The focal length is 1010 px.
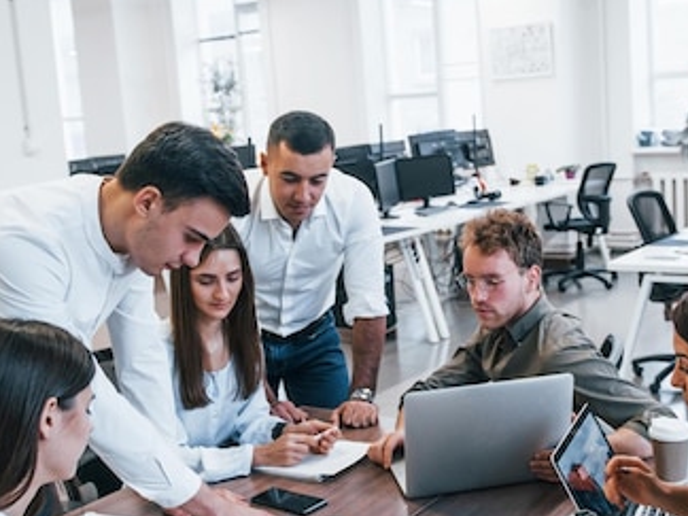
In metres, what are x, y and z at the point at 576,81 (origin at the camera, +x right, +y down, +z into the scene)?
(2.08, -1.57, 9.04)

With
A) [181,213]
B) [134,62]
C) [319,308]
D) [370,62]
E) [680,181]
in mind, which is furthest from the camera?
[134,62]

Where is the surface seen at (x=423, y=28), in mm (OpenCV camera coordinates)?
(829, -2371, 10578)

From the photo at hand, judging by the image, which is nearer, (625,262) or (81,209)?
(81,209)

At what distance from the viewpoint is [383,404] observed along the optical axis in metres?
5.11

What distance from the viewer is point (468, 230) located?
240 cm

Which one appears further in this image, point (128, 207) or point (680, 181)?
point (680, 181)

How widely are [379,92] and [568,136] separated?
2408mm

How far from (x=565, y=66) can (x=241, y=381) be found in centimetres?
693

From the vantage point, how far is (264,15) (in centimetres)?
1114

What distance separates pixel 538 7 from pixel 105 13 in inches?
227

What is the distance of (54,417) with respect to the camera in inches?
50.7

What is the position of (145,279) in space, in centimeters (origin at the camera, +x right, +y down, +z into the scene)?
(-42, 5, 218)

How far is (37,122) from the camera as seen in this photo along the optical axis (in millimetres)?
5496

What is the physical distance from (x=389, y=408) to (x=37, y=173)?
229 cm

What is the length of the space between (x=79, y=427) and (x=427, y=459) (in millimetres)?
825

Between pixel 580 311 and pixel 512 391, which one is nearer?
pixel 512 391

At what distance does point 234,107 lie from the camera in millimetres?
12086

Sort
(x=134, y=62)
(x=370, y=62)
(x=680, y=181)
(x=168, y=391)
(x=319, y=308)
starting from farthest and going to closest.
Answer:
(x=134, y=62), (x=370, y=62), (x=680, y=181), (x=319, y=308), (x=168, y=391)

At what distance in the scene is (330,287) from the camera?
3189 millimetres

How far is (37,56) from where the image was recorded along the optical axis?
5487 mm

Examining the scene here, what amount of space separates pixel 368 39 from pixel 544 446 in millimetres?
8782

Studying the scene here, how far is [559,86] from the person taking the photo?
877cm
